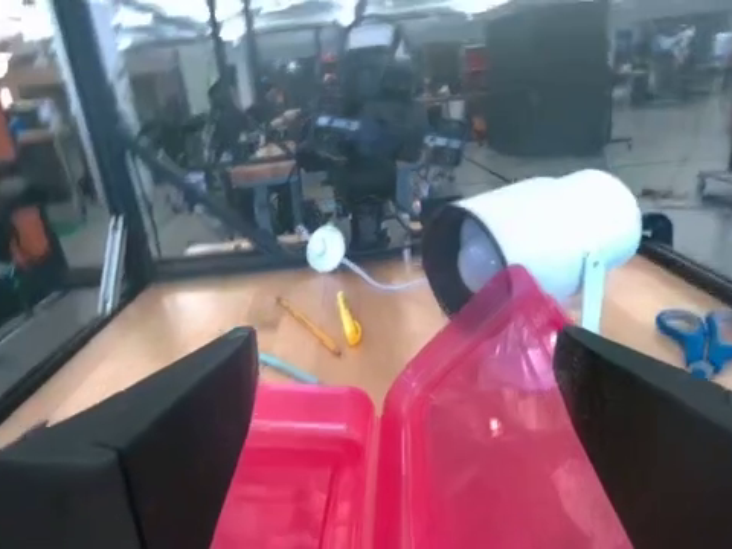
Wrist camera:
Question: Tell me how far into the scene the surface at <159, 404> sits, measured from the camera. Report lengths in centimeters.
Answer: 6.9 centimeters

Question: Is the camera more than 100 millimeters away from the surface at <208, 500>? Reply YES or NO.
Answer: NO

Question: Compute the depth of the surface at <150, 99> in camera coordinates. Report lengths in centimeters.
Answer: 77.1 centimeters

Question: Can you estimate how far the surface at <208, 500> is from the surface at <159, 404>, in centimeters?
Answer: 2.3 centimeters

